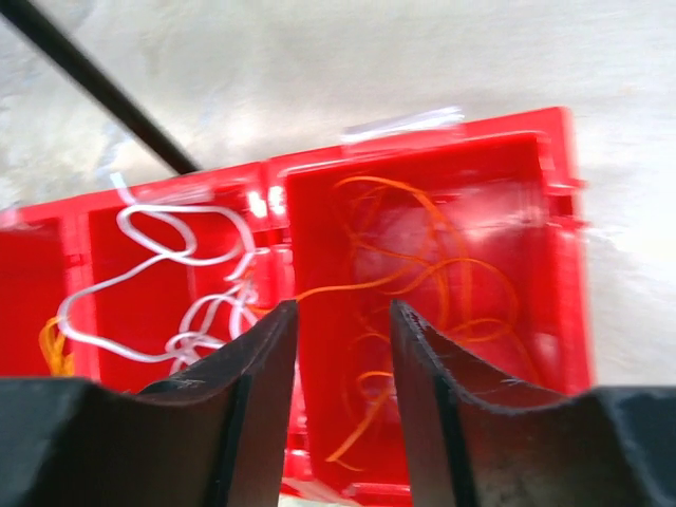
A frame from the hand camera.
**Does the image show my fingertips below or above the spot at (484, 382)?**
Above.

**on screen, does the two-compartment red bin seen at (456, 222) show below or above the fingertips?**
Above.

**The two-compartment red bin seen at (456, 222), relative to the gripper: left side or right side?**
Right.

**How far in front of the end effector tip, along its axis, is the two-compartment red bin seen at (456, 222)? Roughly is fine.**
3 in.

